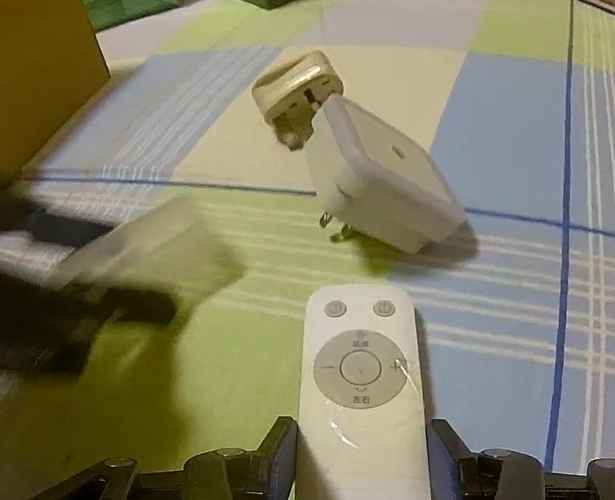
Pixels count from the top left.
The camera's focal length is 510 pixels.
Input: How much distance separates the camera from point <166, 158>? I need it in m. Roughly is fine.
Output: approx. 0.31 m
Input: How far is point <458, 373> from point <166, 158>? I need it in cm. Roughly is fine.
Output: approx. 23 cm
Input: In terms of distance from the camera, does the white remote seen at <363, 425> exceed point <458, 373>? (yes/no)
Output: no
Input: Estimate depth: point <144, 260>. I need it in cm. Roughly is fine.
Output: approx. 21 cm
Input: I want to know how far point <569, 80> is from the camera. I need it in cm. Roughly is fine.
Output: approx. 30 cm
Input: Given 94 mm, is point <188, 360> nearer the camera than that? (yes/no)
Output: no
